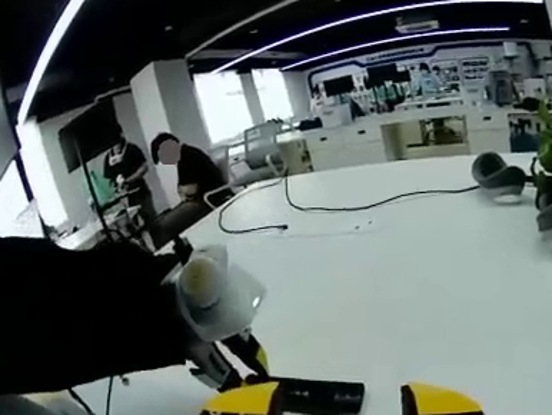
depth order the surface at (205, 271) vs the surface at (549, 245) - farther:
The surface at (549, 245).
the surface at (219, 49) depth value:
4.0 meters.
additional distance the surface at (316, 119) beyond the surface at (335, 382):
2.8 meters.
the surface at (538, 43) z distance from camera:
2.7 meters.
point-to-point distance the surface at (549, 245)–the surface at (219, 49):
4.6 meters.
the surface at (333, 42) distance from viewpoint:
4.6 meters.
